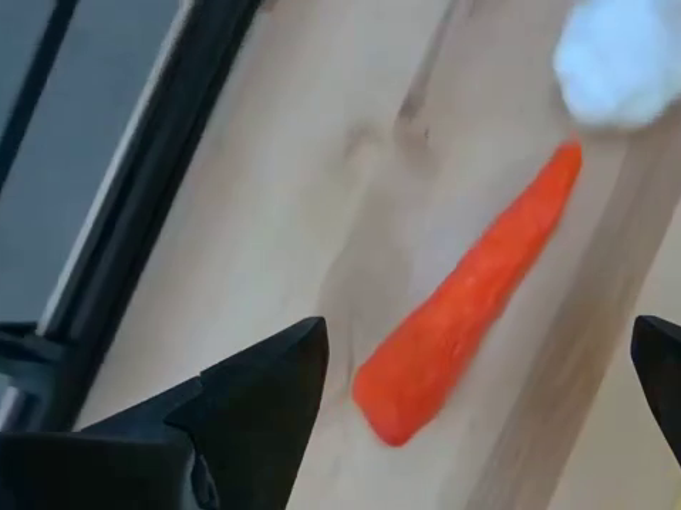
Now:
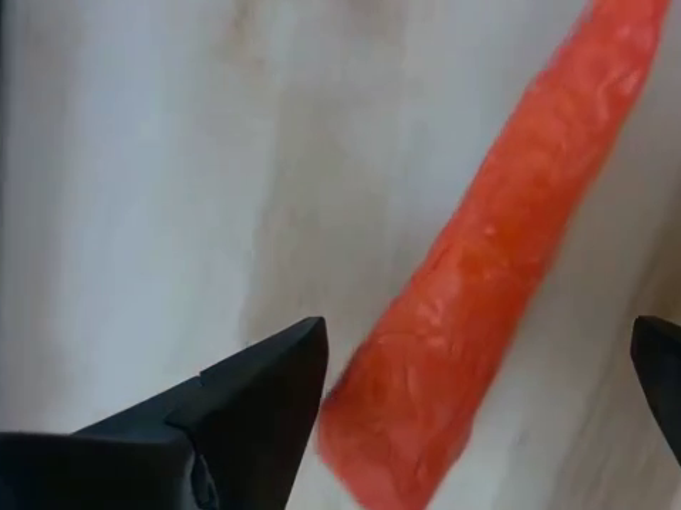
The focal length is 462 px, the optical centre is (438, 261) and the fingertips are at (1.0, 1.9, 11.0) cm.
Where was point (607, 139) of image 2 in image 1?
[537, 246]
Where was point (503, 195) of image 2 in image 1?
[477, 267]
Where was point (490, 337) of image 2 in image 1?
[463, 344]
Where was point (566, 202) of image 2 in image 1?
[511, 277]
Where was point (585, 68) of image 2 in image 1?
[527, 210]
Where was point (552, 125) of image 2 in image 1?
[507, 235]
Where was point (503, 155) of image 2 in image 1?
[480, 247]
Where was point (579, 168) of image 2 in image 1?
[520, 258]
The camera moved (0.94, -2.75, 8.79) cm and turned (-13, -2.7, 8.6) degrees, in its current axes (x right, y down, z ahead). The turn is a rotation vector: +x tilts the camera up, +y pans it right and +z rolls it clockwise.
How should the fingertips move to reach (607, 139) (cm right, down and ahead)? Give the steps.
Match in image 1: (537, 246)
Lens distortion: small
Corrected for the turn = (537, 246) rotated by (13, 2.7, -8.6) degrees = (553, 121)
Parallax in x = 553 - 607 = -54 px
Pixels from centre = 553 - 438 = 115 px
Depth = (focal length * move right - pixels from centre * move ahead) / parallax = (462 * 0.94 - 115 * 8.79) / (-54) = (434.28 - 1010.85) / (-54) = -576.57 / (-54) = 10.7 cm
Right of the camera = (x - centre x) * depth / focal length = (607 - 438) * 10.7 / 462 = 3.9 cm
Down from the camera = (y - centre y) * depth / focal length = (139 - 261) * 10.7 / 462 = -2.8 cm
Offset = (right, down, depth) - fingertips = (3.9, -2.8, 10.7) - (1.0, 1.9, 11.0) = (2.9, -4.7, -0.3) cm
Between the fingers? no
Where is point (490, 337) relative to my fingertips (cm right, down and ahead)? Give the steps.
Match in image 1: (463, 344)
Lens distortion: small
Corrected for the turn = (463, 344) rotated by (13, 2.7, -8.6) degrees = (489, 233)
Parallax in y = 233 - 337 = -104 px
Pixels from centre = 233 - 261 = -28 px
Depth = (focal length * move down - pixels from centre * move ahead) / parallax = (462 * (-2.75) - (-28) * 8.79) / (-104) = (-1270.5 - (-246.12)) / (-104) = -1024.38 / (-104) = 9.8 cm
Right of the camera = (x - centre x) * depth / focal length = (490 - 438) * 9.8 / 462 = 1.1 cm
Down from the camera = (y - centre y) * depth / focal length = (337 - 261) * 9.8 / 462 = 1.6 cm
Offset = (right, down, depth) - fingertips = (1.1, 1.6, 9.8) - (1.0, 1.9, 11.0) = (0.1, -0.3, -1.2) cm
Between the fingers? yes
